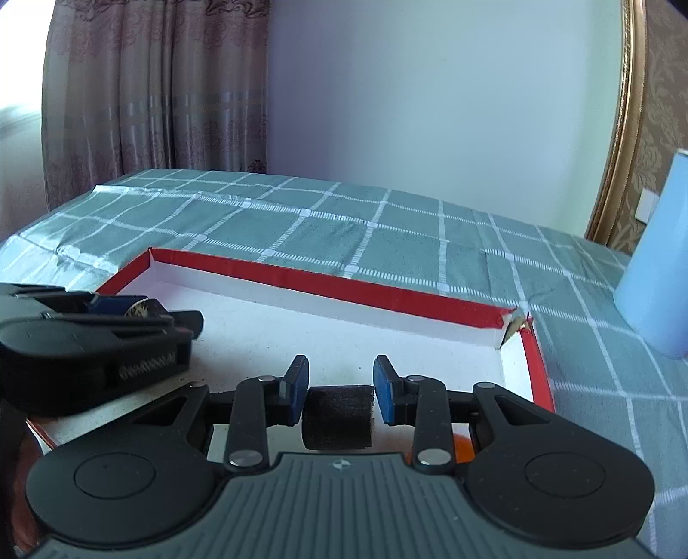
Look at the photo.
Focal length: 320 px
Input: Which one is more in the foreground, the spot at pixel (124, 345) or the green checked cloth @ (387, 228)? Reply in plain English.
Output: Pretty sure it's the spot at pixel (124, 345).
Input: Of the dark fuzzy cylindrical block @ (337, 418) and the spot at pixel (302, 190), which sits deeper in the scene? Reply in plain English.
Output: Farther: the spot at pixel (302, 190)
Input: How much is the distance from the spot at pixel (564, 327) to the dark fuzzy cylindrical block @ (337, 418)? Reply in plain English.
Output: Looks like 26.3 centimeters.
Input: For this image, determine the depth of the spot at pixel (391, 184). Reply in plain English.
Output: Close to 106.1 centimeters.
Input: The spot at pixel (490, 320) or the spot at pixel (490, 66): which one is farther away from the camera? Reply in plain English.
Output: The spot at pixel (490, 66) is deeper.
Input: So how far away from us is the spot at pixel (564, 327) in this picture? Reply in plain English.
Output: It's about 26.0 centimeters away.
